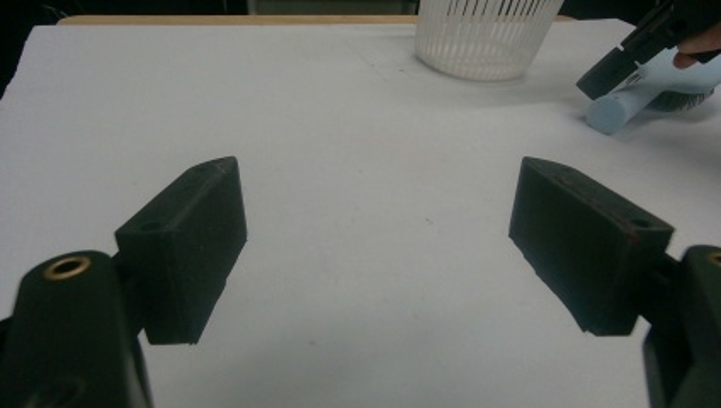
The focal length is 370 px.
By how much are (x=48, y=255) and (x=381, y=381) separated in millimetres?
151

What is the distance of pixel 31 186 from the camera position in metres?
0.188

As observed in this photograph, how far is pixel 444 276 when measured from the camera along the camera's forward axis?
0.179 m

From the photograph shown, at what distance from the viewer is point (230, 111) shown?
0.868 ft

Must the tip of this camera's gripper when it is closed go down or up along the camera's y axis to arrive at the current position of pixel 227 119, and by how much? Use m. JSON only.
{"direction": "up", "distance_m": 0.054}

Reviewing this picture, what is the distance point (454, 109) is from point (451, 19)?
87 mm

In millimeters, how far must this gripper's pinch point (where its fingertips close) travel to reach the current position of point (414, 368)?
79

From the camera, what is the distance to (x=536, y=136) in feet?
0.965

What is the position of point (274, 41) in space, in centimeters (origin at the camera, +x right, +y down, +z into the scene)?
(-8.8, -16.6, 37.4)

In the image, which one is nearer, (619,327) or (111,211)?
(619,327)

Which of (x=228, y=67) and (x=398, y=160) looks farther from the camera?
(x=228, y=67)

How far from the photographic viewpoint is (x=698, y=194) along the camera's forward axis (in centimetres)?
26.3

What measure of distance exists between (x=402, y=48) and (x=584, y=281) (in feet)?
1.229

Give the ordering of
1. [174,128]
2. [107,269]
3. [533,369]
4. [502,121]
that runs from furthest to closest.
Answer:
[502,121] > [174,128] > [533,369] > [107,269]

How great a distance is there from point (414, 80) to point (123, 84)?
0.239m

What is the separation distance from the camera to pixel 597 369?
15.2 cm

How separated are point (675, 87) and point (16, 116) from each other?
20.71 inches

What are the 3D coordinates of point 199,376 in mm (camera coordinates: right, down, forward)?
(-58, 62, 131)

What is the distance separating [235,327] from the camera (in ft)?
0.480

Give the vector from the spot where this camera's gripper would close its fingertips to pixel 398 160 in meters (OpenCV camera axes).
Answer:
(0.020, -0.024, 0.137)

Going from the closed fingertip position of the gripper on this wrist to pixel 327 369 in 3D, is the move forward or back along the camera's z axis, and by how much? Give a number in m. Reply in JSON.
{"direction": "forward", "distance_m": 0.031}

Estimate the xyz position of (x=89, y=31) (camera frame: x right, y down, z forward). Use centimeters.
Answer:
(-24.8, -15.8, 33.4)

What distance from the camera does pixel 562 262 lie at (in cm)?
8.7

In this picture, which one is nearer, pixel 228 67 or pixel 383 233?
pixel 383 233

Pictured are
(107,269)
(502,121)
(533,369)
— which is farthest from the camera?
(502,121)

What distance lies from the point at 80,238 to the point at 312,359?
0.121m

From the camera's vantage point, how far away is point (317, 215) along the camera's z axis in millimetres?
198
